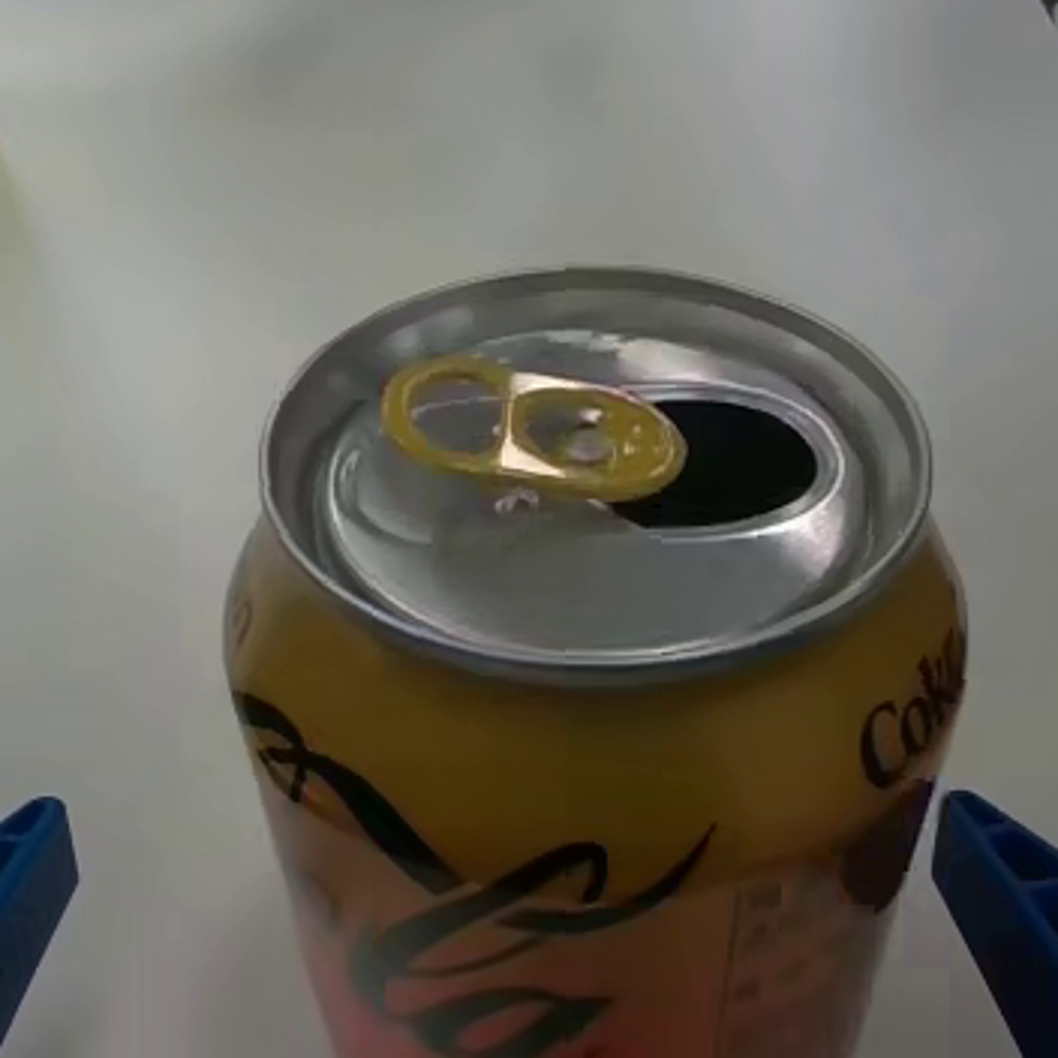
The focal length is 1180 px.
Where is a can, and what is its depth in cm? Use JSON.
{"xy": [590, 819], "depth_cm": 8.3}
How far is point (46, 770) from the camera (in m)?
0.227
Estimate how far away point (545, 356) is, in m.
0.110
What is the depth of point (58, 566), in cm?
27.5
